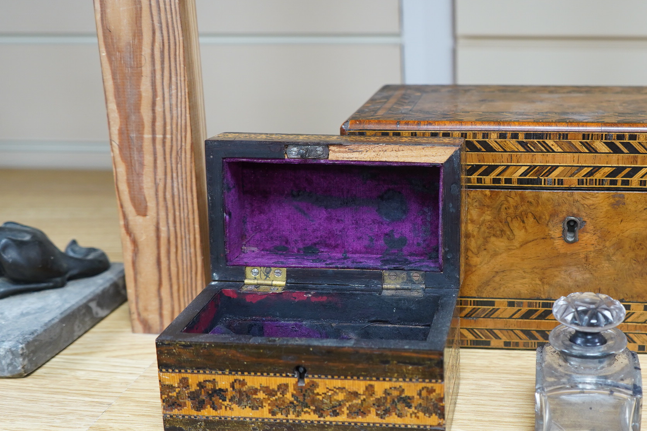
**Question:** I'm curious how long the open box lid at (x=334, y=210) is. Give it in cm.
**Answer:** Probably 12.6 cm.

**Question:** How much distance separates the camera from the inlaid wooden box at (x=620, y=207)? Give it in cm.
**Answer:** Close to 55.1 cm.

